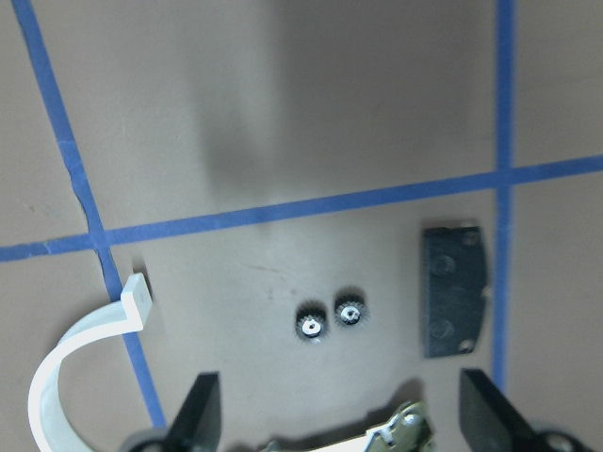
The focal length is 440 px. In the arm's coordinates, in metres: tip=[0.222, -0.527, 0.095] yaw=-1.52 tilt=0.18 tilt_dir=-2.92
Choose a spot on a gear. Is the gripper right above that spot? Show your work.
Gear: pixel (350, 308)
Going straight down, the gripper lands at: (318, 265)
Error right in the image ≈ 0.021 m
Error up in the image ≈ -0.029 m
Image right, in the arm's axes = (cos(yaw), sin(yaw)) = (cos(-1.52), sin(-1.52)) = (0.051, -0.999)
Image up, in the arm's axes = (-sin(yaw), cos(yaw)) = (0.999, 0.051)
Move = error right × image right + error up × image up = 0.021 × (0.051, -0.999) + (-0.029) × (0.999, 0.051) = (-0.028, -0.022) m
Target = tip + move = (0.222, -0.527) + (-0.028, -0.022) = (0.194, -0.549) m
Length of the move = √((-0.028)² + (-0.022)²) = 0.036 m
Lined up (within 0.02 m)? 0.036 ≥ 0.02, so no
